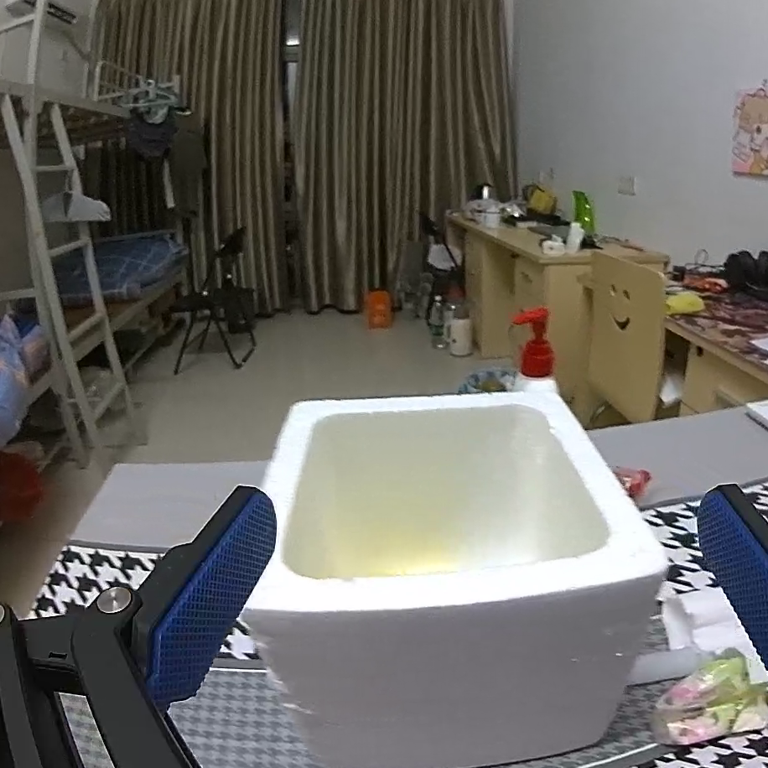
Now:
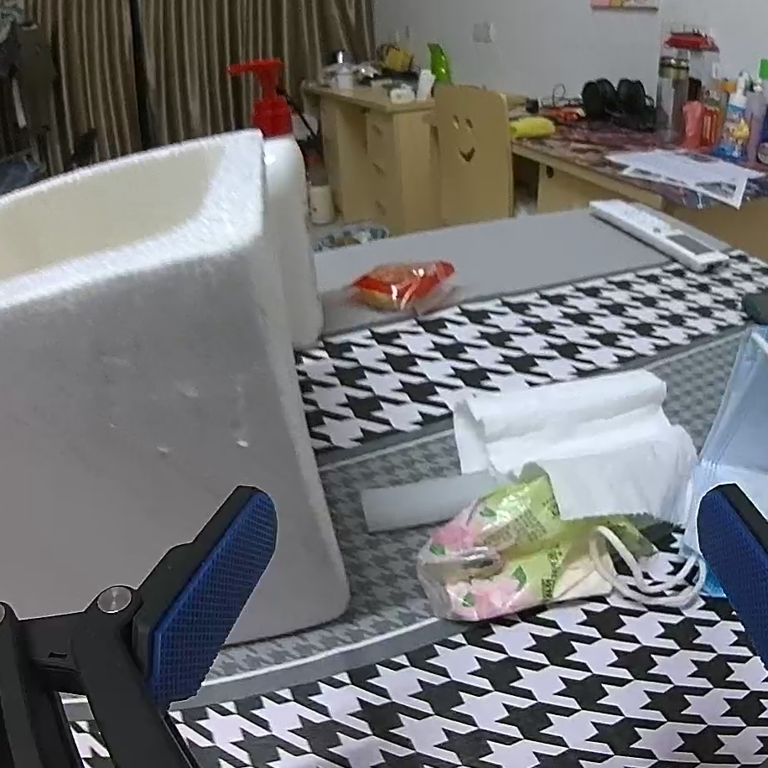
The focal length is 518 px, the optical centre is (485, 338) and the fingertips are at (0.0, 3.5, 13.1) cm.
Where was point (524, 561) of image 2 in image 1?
[718, 708]
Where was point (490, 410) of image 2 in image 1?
[697, 607]
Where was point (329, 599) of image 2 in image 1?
[597, 733]
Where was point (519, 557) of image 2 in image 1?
[716, 705]
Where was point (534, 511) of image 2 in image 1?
[731, 678]
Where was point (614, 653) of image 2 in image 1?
[763, 764]
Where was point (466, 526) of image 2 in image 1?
[689, 687]
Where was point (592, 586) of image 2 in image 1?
[755, 723]
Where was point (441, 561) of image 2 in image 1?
[669, 708]
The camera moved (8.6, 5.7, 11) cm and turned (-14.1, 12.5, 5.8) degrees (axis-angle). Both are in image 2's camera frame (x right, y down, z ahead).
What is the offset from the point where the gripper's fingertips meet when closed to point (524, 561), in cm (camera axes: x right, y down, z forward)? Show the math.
Match in image 1: (718, 708)
Lens distortion: too large to triangulate
Estimated depth ≈ 19.2 cm
Right of the camera ≈ 1.6 cm
Down from the camera ≈ 8.9 cm
Offset = (right, down, depth) − fingertips = (1.6, 8.9, 19.2) − (0.0, 3.5, 13.1) = (1.6, 5.4, 6.1) cm
If I closed now, would that point be between the fingertips? no
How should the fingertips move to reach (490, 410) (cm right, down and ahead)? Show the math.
Match in image 1: (697, 607)
Lens distortion: too large to triangulate
Estimated depth ≈ 25.5 cm
Right of the camera = (x − centre x) × depth / focal length = (490 − 485) × 25.5 / 518 = 0.2 cm
Down from the camera = (y − centre y) × depth / focal length = (410 − 338) × 25.5 / 518 = 3.5 cm
Offset = (right, down, depth) − fingertips = (0.2, 3.5, 25.5) − (0.0, 3.5, 13.1) = (0.2, 0.0, 12.4) cm
If I closed now, would that point be between the fingertips? no
